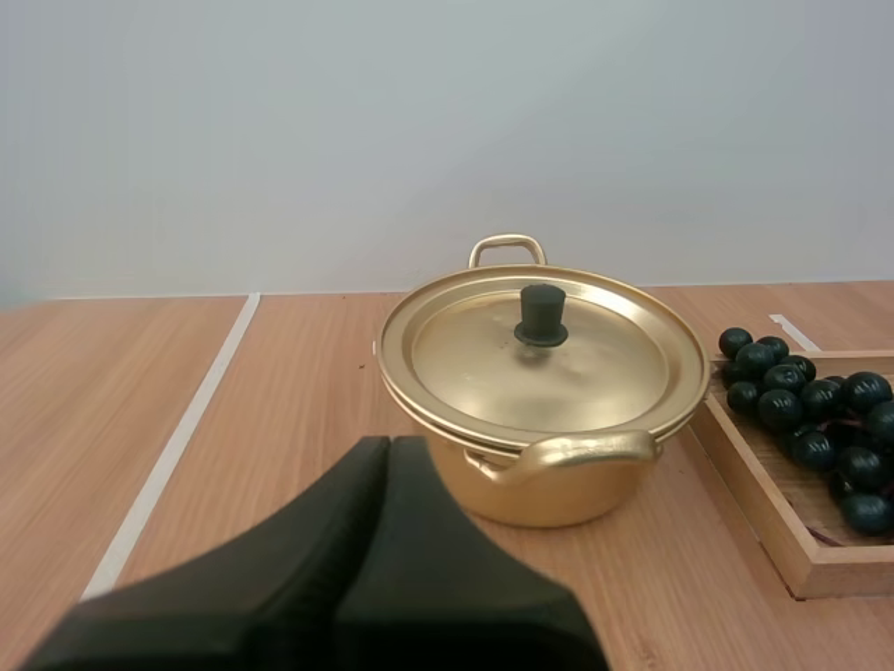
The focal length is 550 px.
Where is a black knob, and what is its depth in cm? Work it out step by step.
Pixel: (541, 315)
Endpoints: (541, 284), (541, 347)
Size in pixels = 347 − 284 = 63 px
True size ≈ 3.3 cm
Distance = focal length × true size ÷ size in pixels = 550 × 3.3 ÷ 63 = 28.8 cm
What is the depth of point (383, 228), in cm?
46.7
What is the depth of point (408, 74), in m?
0.40
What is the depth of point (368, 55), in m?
0.39
